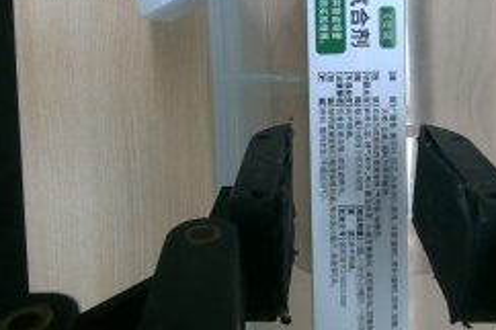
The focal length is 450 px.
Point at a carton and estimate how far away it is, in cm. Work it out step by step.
Pixel: (355, 142)
Edge pixels: (311, 138), (405, 135)
Apparent size = sqrt((405 - 311)^2 + (138 - 135)^2) = 94 px
Physical size ≈ 2.7 cm
Depth = focal length * physical size / apparent size = 450 * 2.7 / 94 = 12.9 cm
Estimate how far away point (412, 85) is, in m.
0.219
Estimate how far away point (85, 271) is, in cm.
22.2
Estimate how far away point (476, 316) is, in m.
0.078
